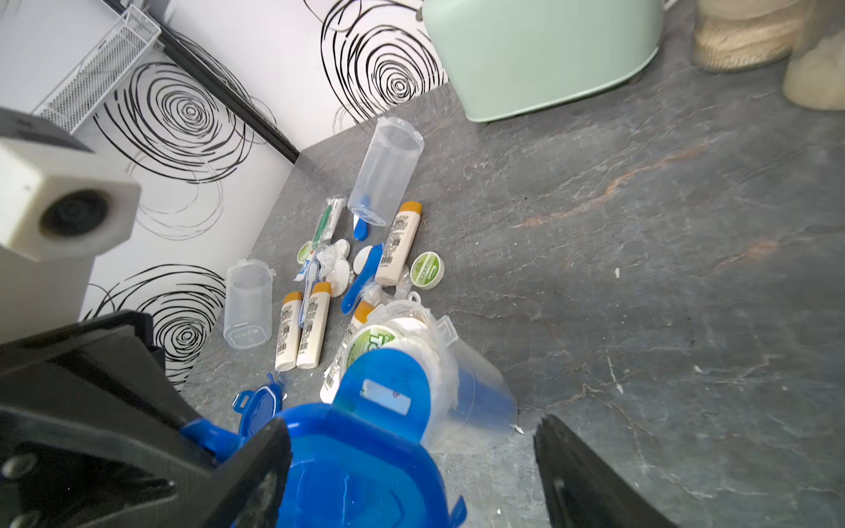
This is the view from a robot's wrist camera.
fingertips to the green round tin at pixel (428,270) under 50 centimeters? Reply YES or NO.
YES
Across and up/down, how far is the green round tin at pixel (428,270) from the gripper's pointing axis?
1.4 centimeters right and 8.4 centimeters down
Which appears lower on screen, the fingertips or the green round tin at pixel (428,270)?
the fingertips
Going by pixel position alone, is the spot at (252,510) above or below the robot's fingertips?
below
